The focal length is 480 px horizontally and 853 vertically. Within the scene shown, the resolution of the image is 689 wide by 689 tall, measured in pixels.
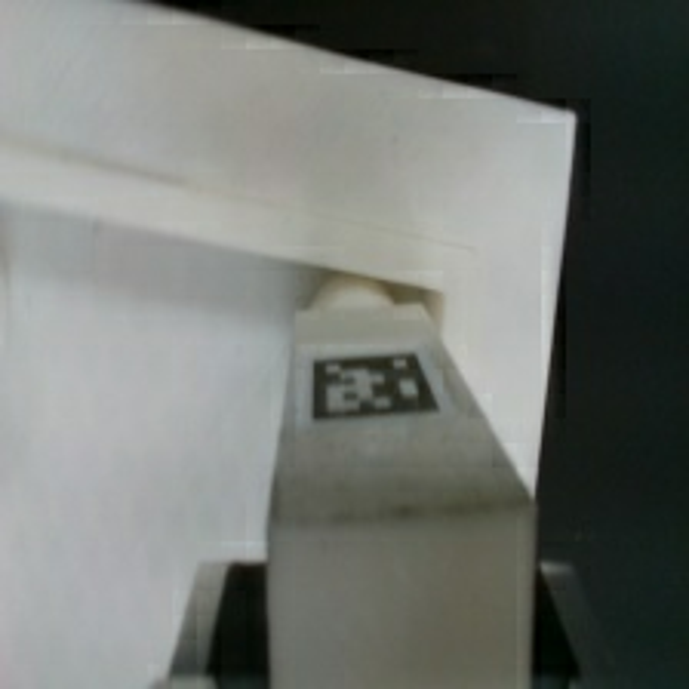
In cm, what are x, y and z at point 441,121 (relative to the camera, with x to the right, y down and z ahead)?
(2.1, -2.8, 10.9)

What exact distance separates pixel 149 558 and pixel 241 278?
5.7 centimetres

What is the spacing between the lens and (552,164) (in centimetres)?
11.2

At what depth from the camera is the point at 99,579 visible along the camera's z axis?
0.488ft

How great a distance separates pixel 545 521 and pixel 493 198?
0.233 ft

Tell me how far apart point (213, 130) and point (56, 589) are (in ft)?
0.326

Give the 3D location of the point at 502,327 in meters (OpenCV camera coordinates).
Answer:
(0.037, -0.002, 0.116)

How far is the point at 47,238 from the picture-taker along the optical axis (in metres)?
0.135

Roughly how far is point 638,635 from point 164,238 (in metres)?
0.164

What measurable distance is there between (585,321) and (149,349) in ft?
0.422

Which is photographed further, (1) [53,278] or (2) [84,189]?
(1) [53,278]

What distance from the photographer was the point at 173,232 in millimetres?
111

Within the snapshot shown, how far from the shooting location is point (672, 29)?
13.6 centimetres

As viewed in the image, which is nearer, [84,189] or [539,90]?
[84,189]

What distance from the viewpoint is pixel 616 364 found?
0.486 ft

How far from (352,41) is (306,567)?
0.096 m

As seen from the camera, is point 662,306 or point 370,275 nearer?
point 370,275

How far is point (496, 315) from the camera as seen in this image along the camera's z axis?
0.379ft

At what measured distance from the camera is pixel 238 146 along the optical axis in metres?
0.109

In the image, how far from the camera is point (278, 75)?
0.107 m

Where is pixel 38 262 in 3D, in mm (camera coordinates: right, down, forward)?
(-87, -12, 136)
